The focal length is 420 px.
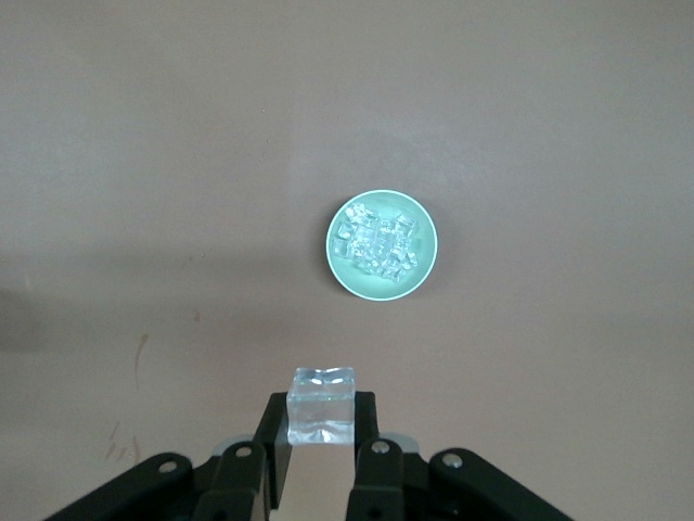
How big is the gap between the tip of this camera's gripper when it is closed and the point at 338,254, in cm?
37.3

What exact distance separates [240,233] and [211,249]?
0.139ft

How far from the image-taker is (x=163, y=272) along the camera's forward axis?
55.4 cm

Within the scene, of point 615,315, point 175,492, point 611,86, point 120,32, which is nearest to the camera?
point 175,492

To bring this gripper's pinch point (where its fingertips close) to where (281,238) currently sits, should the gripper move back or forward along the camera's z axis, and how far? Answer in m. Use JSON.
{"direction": "forward", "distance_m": 0.390}

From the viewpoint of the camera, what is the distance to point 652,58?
538 mm

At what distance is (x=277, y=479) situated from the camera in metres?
0.13

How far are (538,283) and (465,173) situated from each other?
184 mm

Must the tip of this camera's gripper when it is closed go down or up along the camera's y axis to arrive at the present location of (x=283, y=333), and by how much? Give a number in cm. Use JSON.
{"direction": "down", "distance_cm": 3.8}

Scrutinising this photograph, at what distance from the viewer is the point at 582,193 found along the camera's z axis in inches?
22.07

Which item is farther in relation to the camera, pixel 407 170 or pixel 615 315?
pixel 615 315

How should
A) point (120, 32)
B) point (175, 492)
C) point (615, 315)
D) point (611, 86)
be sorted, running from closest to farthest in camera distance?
point (175, 492) → point (120, 32) → point (611, 86) → point (615, 315)

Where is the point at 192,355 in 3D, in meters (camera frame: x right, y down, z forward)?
(-0.215, 0.127, 0.572)

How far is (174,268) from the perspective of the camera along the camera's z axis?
0.55 metres

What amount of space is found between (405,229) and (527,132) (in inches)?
8.13

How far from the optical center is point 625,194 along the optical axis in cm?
56.3

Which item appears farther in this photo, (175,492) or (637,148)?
(637,148)

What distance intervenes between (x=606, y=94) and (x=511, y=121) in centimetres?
13.0

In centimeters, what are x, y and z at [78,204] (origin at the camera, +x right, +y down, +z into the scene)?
(-34.9, -7.4, 53.6)

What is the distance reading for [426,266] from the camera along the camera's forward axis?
524 mm

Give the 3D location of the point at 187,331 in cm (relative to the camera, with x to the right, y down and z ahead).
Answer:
(-22.0, 9.4, 56.7)

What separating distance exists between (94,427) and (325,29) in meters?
0.62

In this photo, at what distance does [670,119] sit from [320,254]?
0.50 m

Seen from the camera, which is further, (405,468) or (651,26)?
(651,26)

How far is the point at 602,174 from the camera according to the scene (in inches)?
21.96

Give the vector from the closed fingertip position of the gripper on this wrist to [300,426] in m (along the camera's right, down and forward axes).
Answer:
(-0.006, -0.004, -0.020)

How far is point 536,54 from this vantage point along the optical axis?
532mm
